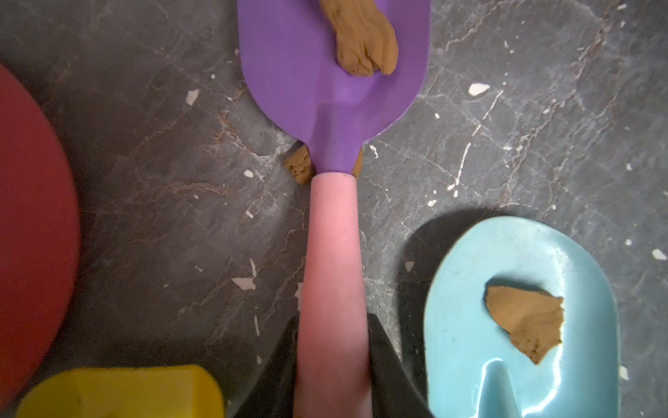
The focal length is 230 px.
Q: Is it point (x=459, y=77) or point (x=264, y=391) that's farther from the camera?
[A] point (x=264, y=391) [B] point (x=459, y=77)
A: B
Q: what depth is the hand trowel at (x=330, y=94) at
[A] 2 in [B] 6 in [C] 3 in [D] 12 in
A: C
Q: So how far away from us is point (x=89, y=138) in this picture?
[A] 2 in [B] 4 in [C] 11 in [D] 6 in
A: B
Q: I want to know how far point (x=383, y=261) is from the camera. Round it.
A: 4 in.
